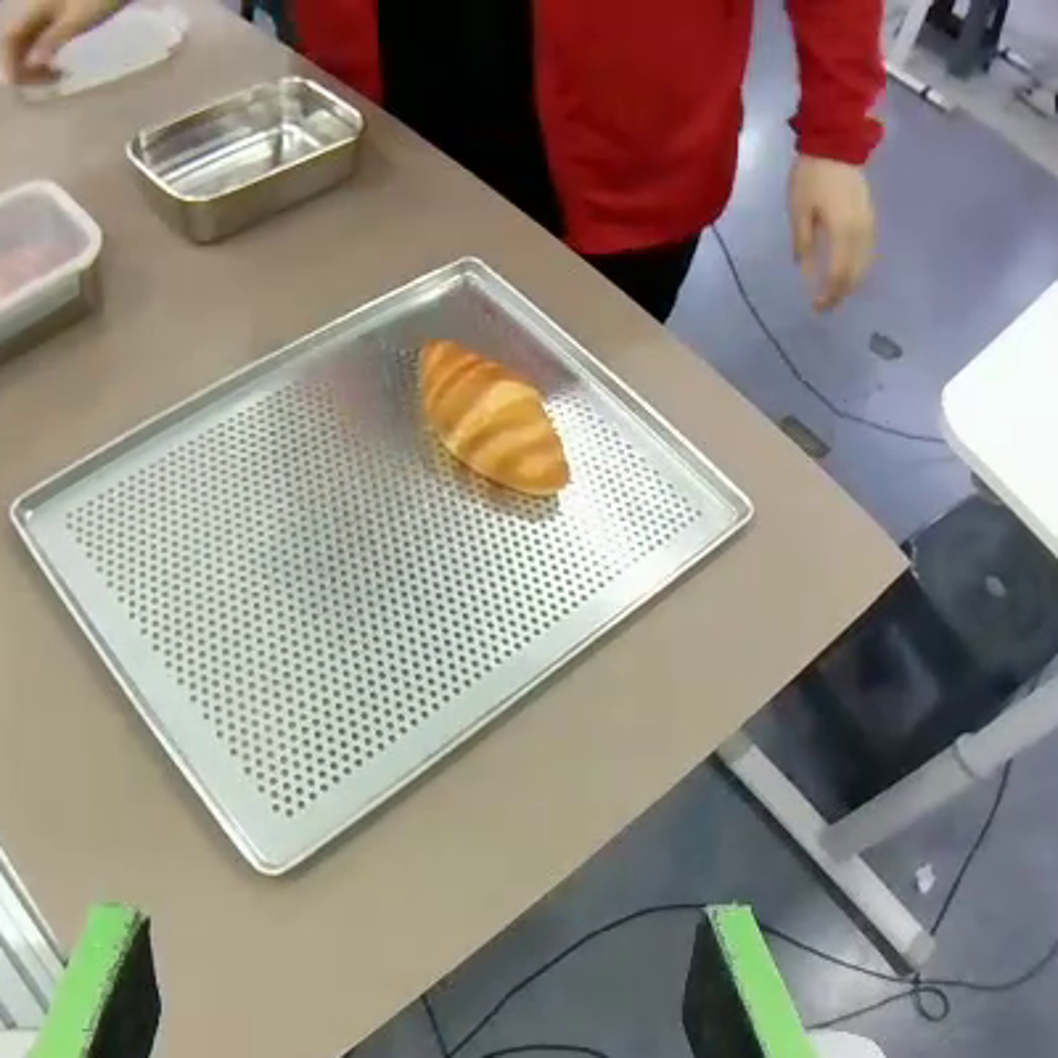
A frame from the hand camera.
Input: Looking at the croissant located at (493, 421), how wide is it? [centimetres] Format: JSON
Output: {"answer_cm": 7.2}
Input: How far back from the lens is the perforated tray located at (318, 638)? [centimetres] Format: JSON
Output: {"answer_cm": 57.5}
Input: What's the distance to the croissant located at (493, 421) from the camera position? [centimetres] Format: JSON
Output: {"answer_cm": 60.4}
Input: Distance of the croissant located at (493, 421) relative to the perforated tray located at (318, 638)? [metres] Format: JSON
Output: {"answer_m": 0.179}
